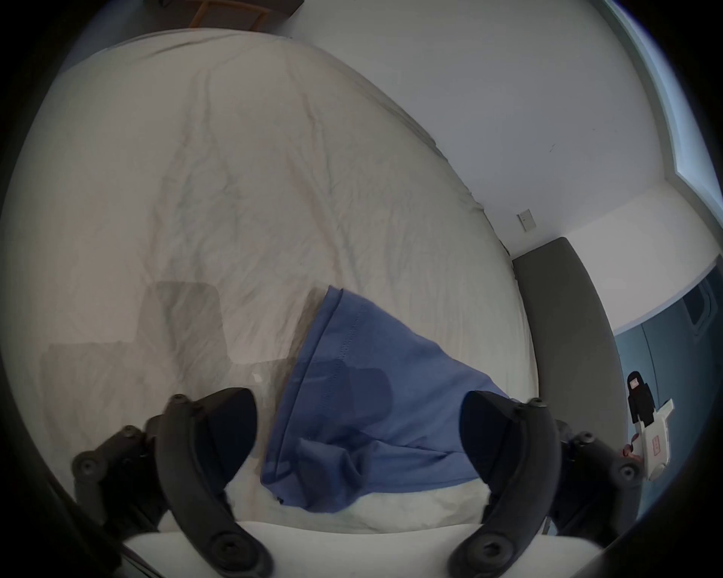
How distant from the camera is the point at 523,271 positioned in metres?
1.242

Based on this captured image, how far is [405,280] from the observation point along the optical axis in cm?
25.4

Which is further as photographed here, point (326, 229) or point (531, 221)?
point (531, 221)

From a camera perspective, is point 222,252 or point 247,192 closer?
point 222,252

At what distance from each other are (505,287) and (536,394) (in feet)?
1.942

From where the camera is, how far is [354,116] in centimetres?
37.9

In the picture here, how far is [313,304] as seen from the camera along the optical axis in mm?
160

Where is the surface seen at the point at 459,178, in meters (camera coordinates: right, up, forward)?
(0.583, 0.669, 1.080)

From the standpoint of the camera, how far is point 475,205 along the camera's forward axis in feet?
3.354

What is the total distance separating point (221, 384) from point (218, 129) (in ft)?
0.757

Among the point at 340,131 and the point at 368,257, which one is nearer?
the point at 368,257

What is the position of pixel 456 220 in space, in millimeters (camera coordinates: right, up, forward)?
(267, 198, 548)

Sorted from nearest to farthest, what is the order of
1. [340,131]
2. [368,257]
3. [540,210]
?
[368,257], [340,131], [540,210]

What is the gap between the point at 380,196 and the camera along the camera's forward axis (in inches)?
11.49

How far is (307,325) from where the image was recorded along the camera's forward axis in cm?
15.0

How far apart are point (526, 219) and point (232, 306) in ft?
5.420

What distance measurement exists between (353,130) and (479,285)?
1.467 feet

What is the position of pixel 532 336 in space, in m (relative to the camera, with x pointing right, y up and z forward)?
(0.984, -0.269, 0.964)

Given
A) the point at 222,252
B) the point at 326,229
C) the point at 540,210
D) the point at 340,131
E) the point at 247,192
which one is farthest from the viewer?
the point at 540,210

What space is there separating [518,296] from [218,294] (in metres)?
1.382

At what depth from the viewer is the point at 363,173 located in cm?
28.8

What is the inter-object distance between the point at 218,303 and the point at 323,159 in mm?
216

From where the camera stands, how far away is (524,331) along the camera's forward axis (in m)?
0.833
